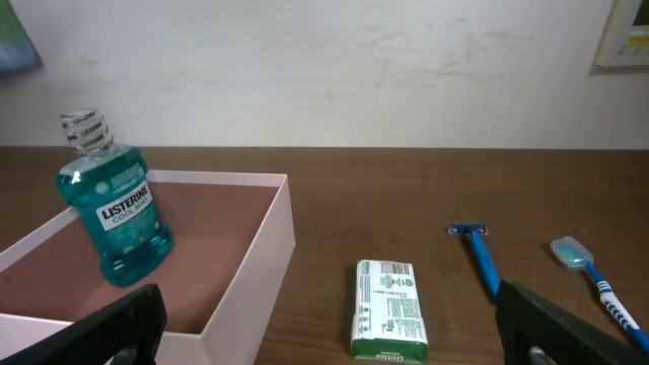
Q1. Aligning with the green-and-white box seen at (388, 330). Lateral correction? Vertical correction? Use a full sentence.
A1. The sideways and vertical offset from the gripper's axis to the green-and-white box seen at (388, 330) is 50 mm to the right and 134 mm down.

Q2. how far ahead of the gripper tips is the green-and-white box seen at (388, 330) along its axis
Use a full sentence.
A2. Measured along the approach axis, the fingertips are short of the green-and-white box seen at (388, 330) by 107 mm.

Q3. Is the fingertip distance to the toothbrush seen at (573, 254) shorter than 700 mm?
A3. yes

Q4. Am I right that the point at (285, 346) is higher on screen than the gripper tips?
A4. No.

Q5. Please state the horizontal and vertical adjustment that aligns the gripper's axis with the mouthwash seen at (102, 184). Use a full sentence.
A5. The sideways and vertical offset from the gripper's axis to the mouthwash seen at (102, 184) is 192 mm to the left and 49 mm down.

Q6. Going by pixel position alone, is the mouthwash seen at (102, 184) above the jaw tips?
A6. Yes.

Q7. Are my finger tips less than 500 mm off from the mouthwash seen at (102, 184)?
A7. yes

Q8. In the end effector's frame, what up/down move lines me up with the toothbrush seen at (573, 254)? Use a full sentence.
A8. The gripper's vertical error to the toothbrush seen at (573, 254), expressed in its own frame, is 132 mm down.

